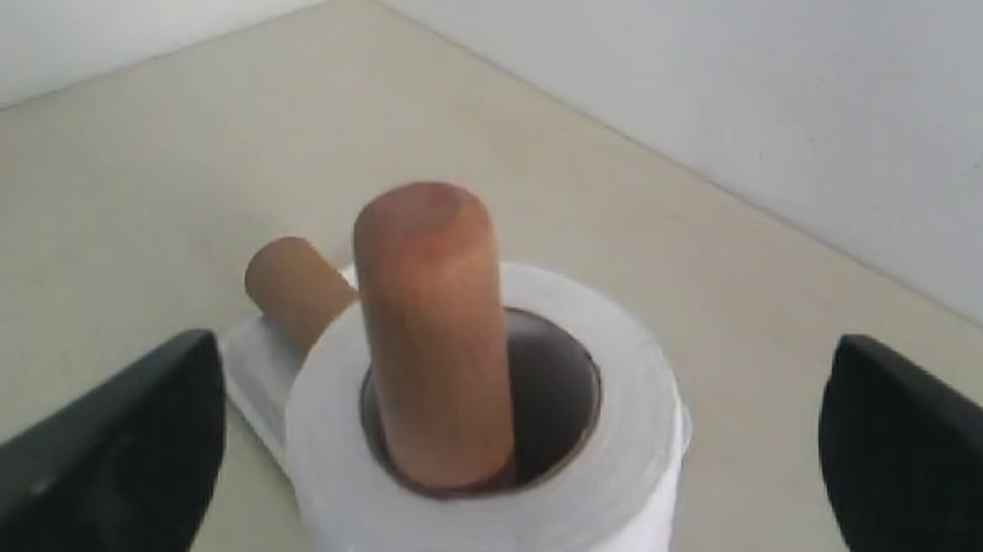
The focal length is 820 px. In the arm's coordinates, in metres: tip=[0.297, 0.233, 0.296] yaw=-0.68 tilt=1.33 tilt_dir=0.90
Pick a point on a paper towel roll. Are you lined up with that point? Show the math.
Paper towel roll: pixel (576, 539)
Spot straight below the gripper: (540, 545)
Offset right in the picture ≈ 0.006 m
Offset up in the picture ≈ 0.001 m
Picture right, in the arm's axes = (cos(yaw), sin(yaw)) = (cos(-0.68), sin(-0.68)) = (0.778, -0.629)
Picture up, in the arm's axes = (-sin(yaw), cos(yaw)) = (0.629, 0.778)
Move = offset right · picture right + offset up · picture up = 0.006 · (0.778, -0.629) + 0.001 · (0.629, 0.778) = (0.005, -0.003) m
Goal = tip + move = (0.297, 0.233) + (0.005, -0.003) = (0.302, 0.230) m
Distance to move = √(0.005² + (-0.003)²) = 0.006 m
Lined up (within 0.02 m)? 0.006 < 0.02, so yes
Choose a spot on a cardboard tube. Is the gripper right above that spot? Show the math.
Cardboard tube: pixel (426, 259)
Spot straight below the gripper: (540, 545)
Offset right in the picture ≈ -0.016 m
Offset up in the picture ≈ 0.020 m
Picture right, in the arm's axes = (cos(yaw), sin(yaw)) = (cos(-0.68), sin(-0.68)) = (0.778, -0.629)
Picture up, in the arm's axes = (-sin(yaw), cos(yaw)) = (0.629, 0.778)
Move = offset right · picture right + offset up · picture up = -0.016 · (0.778, -0.629) + 0.020 · (0.629, 0.778) = (0.000, 0.026) m
Goal = tip + move = (0.297, 0.233) + (0.000, 0.026) = (0.297, 0.259) m
Distance to move = √(0.000² + 0.026²) = 0.026 m
Lined up (within 0.02 m)? 0.026 ≥ 0.02, so no
